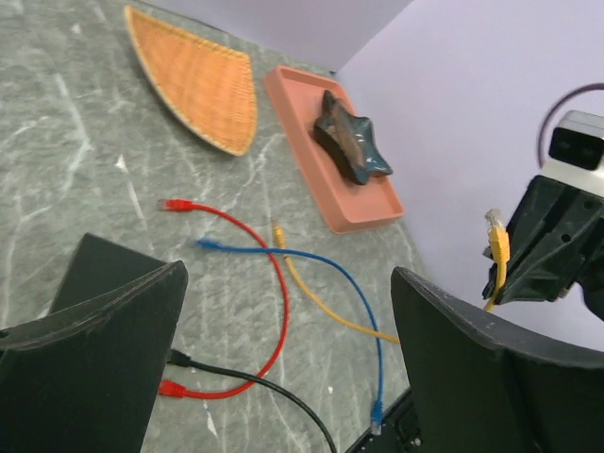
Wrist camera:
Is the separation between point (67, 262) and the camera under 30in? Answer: yep
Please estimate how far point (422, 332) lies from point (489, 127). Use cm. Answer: 77.0cm
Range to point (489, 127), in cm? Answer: 75.2cm
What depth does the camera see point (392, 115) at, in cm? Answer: 88.2cm
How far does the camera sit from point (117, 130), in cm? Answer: 43.9cm
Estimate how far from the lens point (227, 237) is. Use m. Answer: 0.483m
